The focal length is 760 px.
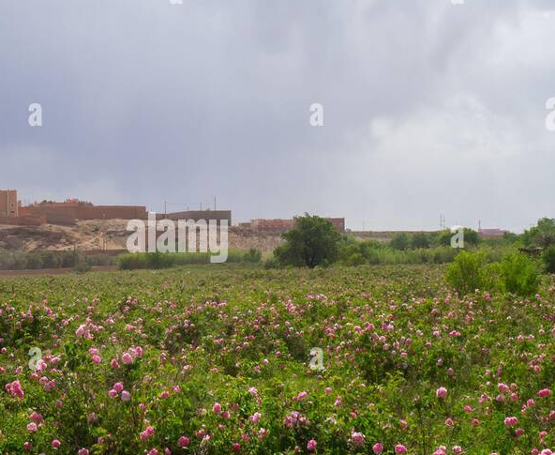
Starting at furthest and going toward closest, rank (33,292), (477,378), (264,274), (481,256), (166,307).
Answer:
(264,274) → (33,292) → (481,256) → (166,307) → (477,378)

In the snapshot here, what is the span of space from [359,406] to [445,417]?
5.25ft

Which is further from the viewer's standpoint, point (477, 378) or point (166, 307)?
point (166, 307)

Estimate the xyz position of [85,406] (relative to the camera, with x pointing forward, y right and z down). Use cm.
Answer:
(608, -159, 149)

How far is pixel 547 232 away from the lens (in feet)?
268

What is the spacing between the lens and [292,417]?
5.78 meters

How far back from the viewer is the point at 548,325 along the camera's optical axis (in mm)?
12346

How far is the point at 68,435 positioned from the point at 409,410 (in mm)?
3520

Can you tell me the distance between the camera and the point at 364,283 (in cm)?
2733

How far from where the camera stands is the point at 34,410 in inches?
245

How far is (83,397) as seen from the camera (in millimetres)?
6165

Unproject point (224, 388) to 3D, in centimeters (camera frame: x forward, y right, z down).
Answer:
(646, -46, 140)

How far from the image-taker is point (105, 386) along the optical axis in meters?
6.38

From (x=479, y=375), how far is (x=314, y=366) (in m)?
1.93

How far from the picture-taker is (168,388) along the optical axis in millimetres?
6338

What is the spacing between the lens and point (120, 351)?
7.48 m

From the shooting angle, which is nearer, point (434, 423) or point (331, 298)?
point (434, 423)

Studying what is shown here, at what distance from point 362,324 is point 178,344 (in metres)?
3.09

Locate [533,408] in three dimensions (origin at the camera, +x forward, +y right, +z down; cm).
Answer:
(754, 243, 175)

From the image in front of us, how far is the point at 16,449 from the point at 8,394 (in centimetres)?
150

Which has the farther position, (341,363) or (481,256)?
(481,256)

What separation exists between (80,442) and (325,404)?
201cm

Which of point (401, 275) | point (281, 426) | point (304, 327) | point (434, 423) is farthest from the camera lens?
point (401, 275)
